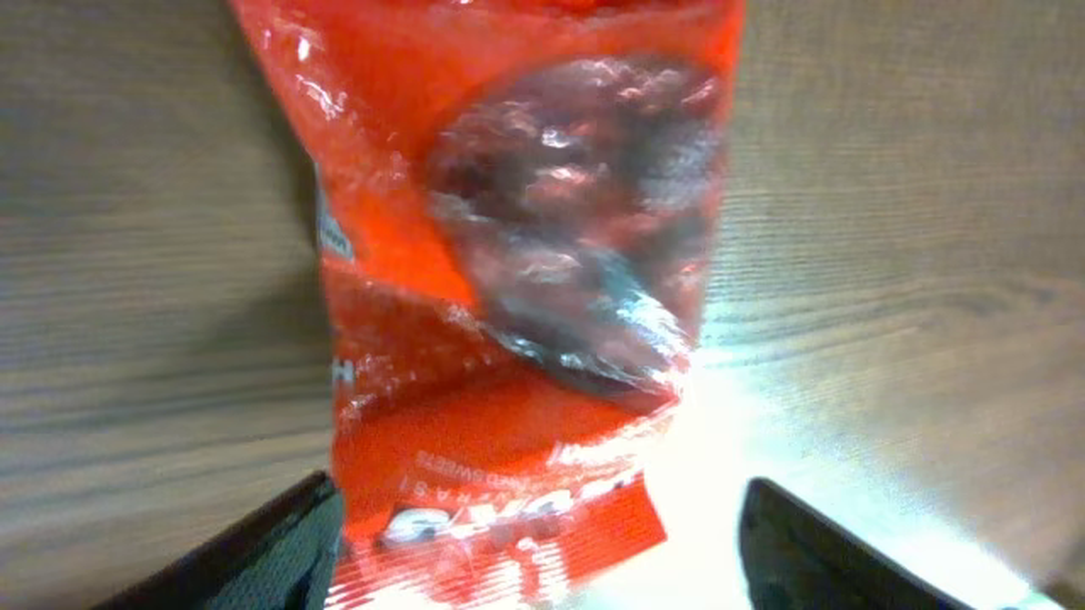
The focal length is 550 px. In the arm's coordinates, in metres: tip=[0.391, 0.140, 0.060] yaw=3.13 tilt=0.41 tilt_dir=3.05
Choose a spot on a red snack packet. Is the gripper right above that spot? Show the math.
Red snack packet: at (506, 121)
Spot straight below the gripper: (460, 365)
Offset right in the image ≈ 0.016 m
Offset up in the image ≈ 0.056 m
Image right, in the arm's axes = (cos(yaw), sin(yaw)) = (cos(3.13), sin(3.13)) = (-1.000, 0.012)
Image up, in the arm's axes = (-sin(yaw), cos(yaw)) = (-0.012, -1.000)
Move = offset right × image right + offset up × image up = 0.016 × (-1.000, 0.012) + 0.056 × (-0.012, -1.000) = (-0.017, -0.056) m
Goal = tip + move = (0.391, 0.140) + (-0.017, -0.056) = (0.374, 0.084) m
Distance to move = √((-0.017)² + (-0.056)²) = 0.059 m
Lined up (within 0.02 m)? 0.059 ≥ 0.02, so no
